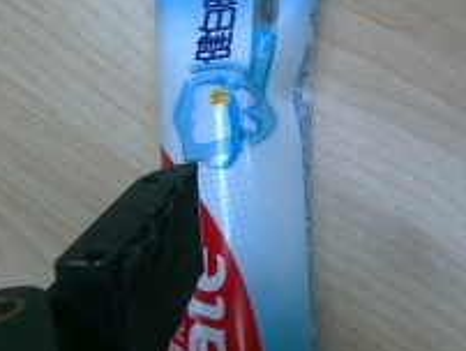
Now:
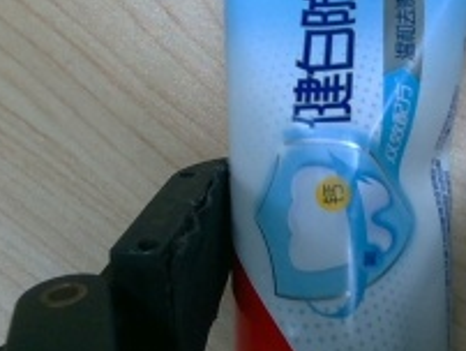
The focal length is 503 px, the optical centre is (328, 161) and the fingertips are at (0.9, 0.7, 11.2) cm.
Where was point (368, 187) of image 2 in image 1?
[241, 94]
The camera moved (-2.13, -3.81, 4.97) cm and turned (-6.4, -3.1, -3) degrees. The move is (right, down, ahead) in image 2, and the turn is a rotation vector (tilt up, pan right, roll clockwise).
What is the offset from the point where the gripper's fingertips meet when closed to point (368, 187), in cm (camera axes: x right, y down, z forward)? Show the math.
In image 1: (241, 94)
Lens distortion: small
With the camera's turn undone = (241, 94) rotated by (6.4, 3.1, 3) degrees = (272, 33)
Parallax in y = 33 - 187 = -154 px
Pixels from centre = 33 - 161 = -128 px
Depth = (focal length * move down - pixels from centre * move ahead) / parallax = (503 * (-3.81) - (-128) * 4.97) / (-154) = (-1916.43 - (-636.16)) / (-154) = -1280.27 / (-154) = 8.3 cm
Right of the camera = (x - centre x) * depth / focal length = (368 - 328) * 8.3 / 503 = 0.7 cm
Down from the camera = (y - centre y) * depth / focal length = (187 - 161) * 8.3 / 503 = 0.4 cm
From the fingertips = (right, down, depth) - fingertips = (0.7, 0.4, 8.3) - (0.9, 0.7, 11.2) = (-0.2, -0.3, -2.9) cm
Between the fingers? maybe
